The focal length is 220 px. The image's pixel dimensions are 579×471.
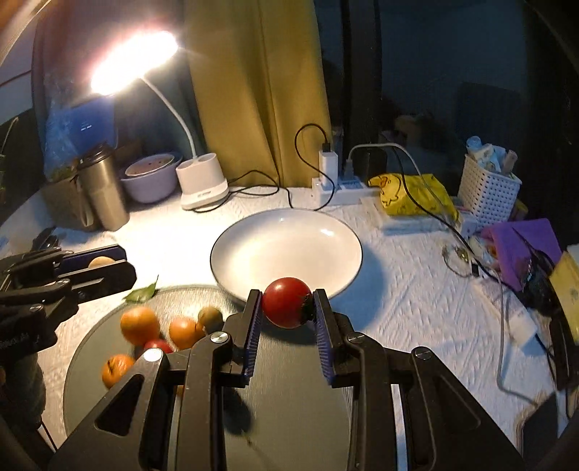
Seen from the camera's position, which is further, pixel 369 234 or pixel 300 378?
pixel 369 234

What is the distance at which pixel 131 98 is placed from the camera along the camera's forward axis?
0.38 m

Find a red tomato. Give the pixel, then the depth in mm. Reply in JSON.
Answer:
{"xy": [286, 306], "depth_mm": 107}

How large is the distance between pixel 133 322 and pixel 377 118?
0.51 meters

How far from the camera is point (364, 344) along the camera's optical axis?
73mm

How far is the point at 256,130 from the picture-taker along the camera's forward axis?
38.0cm

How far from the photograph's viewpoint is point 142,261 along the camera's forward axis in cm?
28.8

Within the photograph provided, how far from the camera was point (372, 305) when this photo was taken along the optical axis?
21.8cm

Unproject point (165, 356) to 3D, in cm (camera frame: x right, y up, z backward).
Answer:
(-4.6, -4.5, -6.7)

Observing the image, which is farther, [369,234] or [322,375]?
[369,234]

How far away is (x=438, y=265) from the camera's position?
0.25m

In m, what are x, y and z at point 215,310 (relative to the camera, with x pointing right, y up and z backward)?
(-0.068, -0.070, -0.198)

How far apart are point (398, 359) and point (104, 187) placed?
46.4 cm

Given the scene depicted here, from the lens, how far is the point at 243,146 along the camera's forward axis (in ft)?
1.35

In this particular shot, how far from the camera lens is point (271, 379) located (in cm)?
16.1

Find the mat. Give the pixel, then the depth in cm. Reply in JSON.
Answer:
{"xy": [290, 399], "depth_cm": 14.7}

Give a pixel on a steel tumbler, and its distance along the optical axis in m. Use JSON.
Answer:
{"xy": [103, 188], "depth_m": 0.302}

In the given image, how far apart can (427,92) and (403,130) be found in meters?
0.12

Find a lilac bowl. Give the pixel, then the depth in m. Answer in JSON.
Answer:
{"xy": [150, 178], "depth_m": 0.372}

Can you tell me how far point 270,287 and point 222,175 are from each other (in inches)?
15.21

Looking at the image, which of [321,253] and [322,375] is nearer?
[322,375]

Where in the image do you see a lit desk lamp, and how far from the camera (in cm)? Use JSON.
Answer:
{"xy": [203, 181], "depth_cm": 42.2}

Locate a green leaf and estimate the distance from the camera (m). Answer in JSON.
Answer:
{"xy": [143, 292], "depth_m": 0.240}
